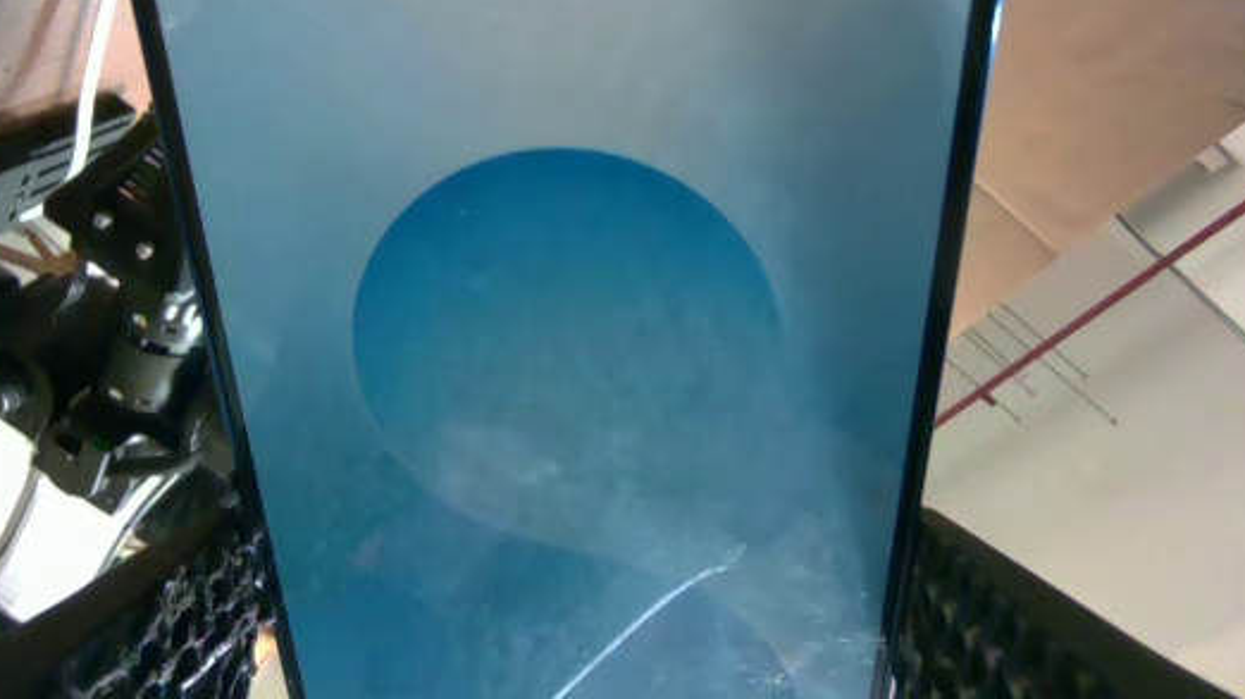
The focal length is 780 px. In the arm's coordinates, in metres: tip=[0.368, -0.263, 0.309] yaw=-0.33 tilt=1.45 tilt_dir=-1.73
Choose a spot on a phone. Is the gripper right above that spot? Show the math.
Phone: at (571, 75)
Where the gripper would land: (572, 545)
Error right in the image ≈ 0.045 m
Error up in the image ≈ 0.009 m
Image right, in the arm's axes = (cos(yaw), sin(yaw)) = (cos(-0.33), sin(-0.33)) = (0.946, -0.324)
Image up, in the arm's axes = (-sin(yaw), cos(yaw)) = (0.324, 0.946)
Move = error right · image right + error up · image up = 0.045 · (0.946, -0.324) + 0.009 · (0.324, 0.946) = (0.045, -0.006) m
New position = tip + move = (0.368, -0.263) + (0.045, -0.006) = (0.413, -0.269) m
Distance to move = √(0.045² + (-0.006)²) = 0.045 m
Lined up (within 0.02 m)? 0.045 ≥ 0.02, so no
